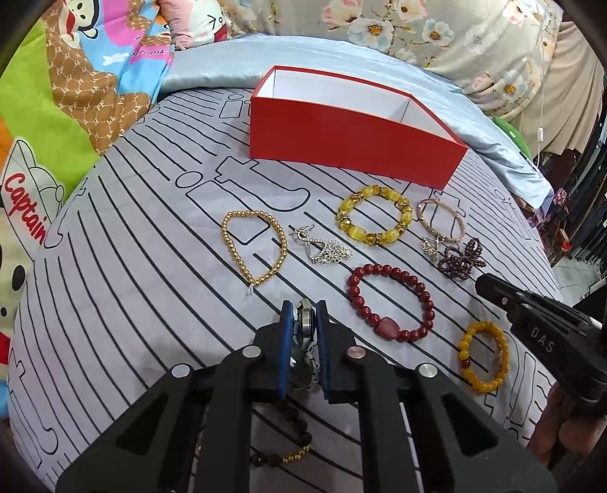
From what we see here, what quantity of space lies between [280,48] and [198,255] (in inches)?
29.98

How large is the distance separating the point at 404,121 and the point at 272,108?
268mm

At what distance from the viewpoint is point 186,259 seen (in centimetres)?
14.3

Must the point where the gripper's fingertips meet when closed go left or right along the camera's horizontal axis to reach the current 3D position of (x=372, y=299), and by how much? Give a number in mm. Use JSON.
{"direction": "right", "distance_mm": 46}

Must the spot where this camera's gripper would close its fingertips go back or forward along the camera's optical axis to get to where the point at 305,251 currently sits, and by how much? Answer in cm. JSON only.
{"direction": "forward", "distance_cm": 3.2}

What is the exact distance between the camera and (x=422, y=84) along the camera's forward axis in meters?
0.64

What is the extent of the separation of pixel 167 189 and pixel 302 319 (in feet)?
0.53

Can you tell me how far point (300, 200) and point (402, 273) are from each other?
0.10m

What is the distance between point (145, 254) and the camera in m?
0.14

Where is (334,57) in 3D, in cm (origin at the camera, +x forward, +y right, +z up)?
(56.9, 10.0, 61.5)

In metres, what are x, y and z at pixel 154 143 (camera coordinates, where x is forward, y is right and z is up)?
(0.214, -0.176, 0.122)

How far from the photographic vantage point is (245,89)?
13.41 inches

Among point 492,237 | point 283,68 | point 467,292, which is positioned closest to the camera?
point 467,292

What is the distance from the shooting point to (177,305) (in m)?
0.12

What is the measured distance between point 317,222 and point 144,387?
166mm

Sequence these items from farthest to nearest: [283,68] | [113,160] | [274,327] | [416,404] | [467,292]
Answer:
[283,68], [113,160], [467,292], [274,327], [416,404]

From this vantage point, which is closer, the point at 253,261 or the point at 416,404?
the point at 416,404

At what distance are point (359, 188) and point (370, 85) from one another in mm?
218

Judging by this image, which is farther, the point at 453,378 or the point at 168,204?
the point at 168,204

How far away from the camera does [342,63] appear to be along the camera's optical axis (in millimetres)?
497

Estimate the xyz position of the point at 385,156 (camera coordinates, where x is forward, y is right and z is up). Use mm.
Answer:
(210, 81, 89)

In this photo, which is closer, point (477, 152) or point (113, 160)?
point (113, 160)

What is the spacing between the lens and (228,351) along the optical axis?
11.6 cm

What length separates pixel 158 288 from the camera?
0.419 ft

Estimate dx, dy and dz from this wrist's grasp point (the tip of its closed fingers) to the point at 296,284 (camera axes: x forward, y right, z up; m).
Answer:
(0.016, -0.004, 0.010)

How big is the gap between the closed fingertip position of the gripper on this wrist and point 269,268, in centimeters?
3.6

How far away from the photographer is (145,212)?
0.16 metres
